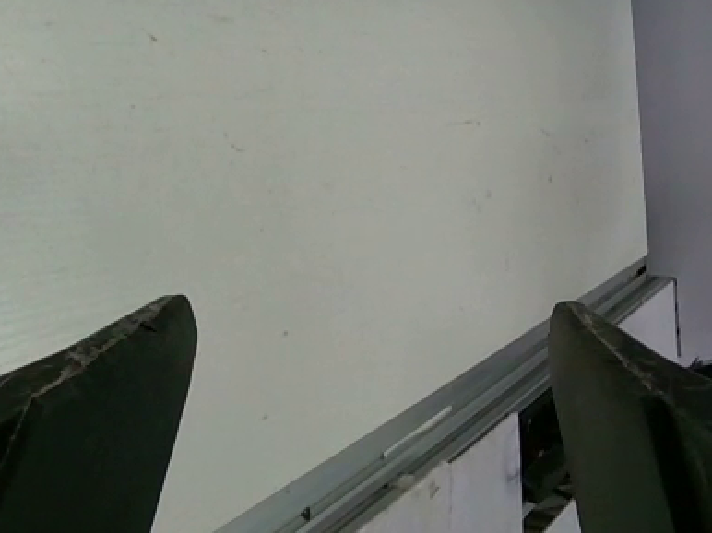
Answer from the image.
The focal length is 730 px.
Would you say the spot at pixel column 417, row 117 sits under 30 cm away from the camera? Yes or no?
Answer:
No.
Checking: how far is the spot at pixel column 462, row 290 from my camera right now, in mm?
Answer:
Approximately 456 mm.
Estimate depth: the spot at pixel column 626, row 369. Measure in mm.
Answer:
Approximately 101 mm.
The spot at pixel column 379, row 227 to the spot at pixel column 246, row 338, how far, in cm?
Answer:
Approximately 10.6 cm.
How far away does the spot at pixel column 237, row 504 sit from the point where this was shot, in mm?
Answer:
Approximately 314 mm.
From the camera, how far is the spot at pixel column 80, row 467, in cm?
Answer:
Approximately 10.2 cm.
